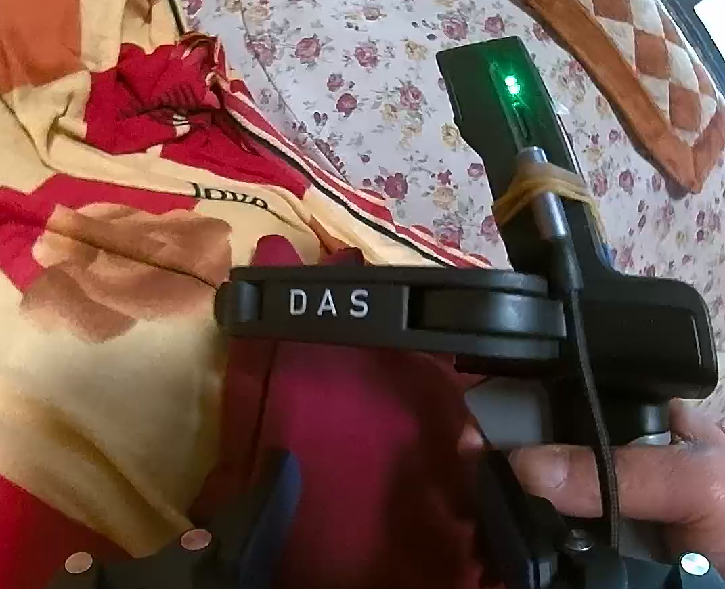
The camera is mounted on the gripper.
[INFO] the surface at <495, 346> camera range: 0.086m.
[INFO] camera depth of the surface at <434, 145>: 0.392m.
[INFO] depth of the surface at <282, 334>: 0.103m.
